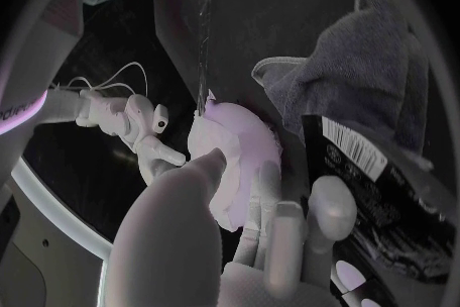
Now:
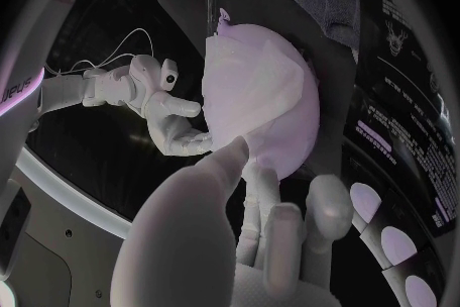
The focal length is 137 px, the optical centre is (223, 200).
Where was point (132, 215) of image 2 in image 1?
[111, 232]
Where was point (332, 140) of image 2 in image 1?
[294, 191]
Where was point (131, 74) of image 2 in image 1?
[127, 112]
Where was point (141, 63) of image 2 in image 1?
[137, 104]
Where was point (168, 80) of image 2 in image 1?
[160, 125]
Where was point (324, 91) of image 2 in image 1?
[287, 155]
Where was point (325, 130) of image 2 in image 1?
[288, 183]
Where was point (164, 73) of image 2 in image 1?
[157, 118]
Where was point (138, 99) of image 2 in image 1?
[131, 135]
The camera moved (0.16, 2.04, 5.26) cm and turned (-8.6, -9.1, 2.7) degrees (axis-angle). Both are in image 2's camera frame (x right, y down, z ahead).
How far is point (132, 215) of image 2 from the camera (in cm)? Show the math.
Same point in image 1: (111, 232)
Lens distortion: too large to triangulate
Depth ≈ 131.7 cm
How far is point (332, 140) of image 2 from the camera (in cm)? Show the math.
Same point in image 1: (294, 191)
Lens distortion: too large to triangulate
Depth ≈ 18.1 cm
